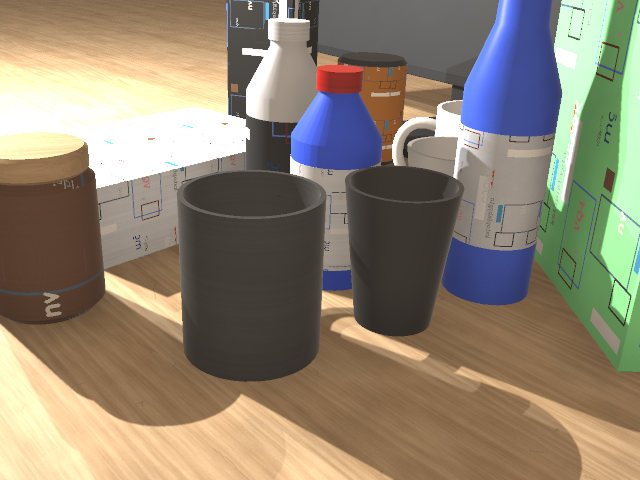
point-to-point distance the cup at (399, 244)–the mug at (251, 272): 9.1 cm
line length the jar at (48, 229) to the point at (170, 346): 9.5 cm
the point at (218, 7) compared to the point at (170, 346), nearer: the point at (170, 346)
